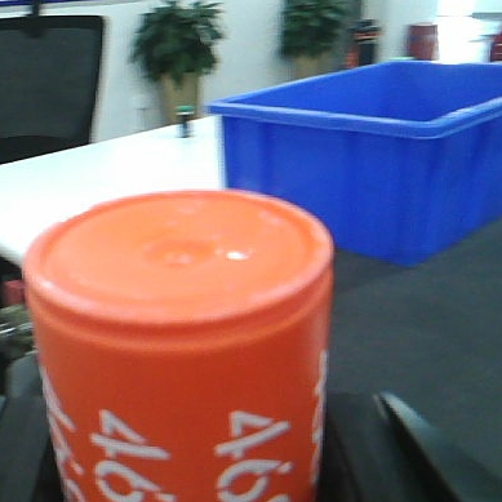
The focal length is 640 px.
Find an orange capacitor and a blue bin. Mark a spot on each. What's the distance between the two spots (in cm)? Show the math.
Orange capacitor: at (180, 400), depth: about 7.7 cm
Blue bin: at (403, 156), depth: about 72.6 cm
Difference across the image: about 28.2 cm
Depth difference = 72.6 - 7.7 = 64.9 cm
Total distance = sqrt(difference across the image^2 + depth difference^2) = sqrt(28.2^2 + 64.9^2) = 70.8 cm
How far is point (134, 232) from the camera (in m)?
0.10
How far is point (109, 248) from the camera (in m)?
0.09
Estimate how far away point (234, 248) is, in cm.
9.0
